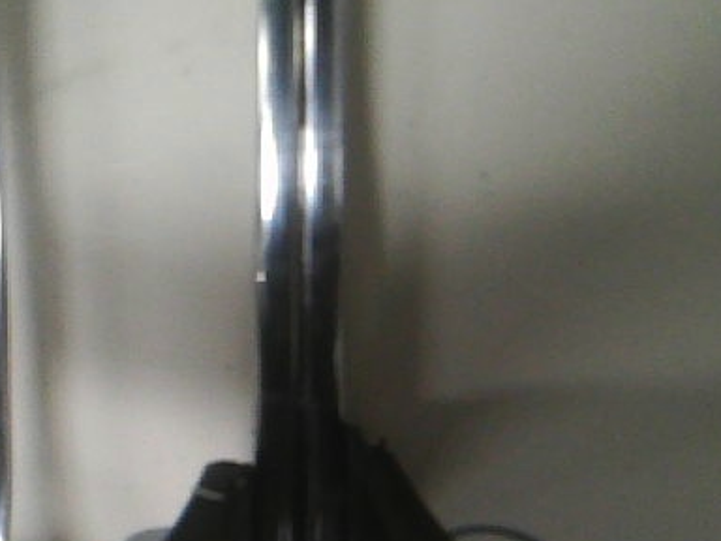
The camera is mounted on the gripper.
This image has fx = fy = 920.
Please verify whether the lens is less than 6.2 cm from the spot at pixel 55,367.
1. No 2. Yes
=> 1
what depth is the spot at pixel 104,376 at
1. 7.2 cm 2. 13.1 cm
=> 2
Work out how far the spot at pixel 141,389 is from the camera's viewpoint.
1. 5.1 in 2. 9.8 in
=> 1
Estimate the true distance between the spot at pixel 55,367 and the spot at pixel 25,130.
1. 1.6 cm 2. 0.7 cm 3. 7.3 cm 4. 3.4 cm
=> 4
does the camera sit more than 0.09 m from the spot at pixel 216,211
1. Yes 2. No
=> 1
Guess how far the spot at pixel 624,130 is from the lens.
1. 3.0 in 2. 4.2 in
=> 2
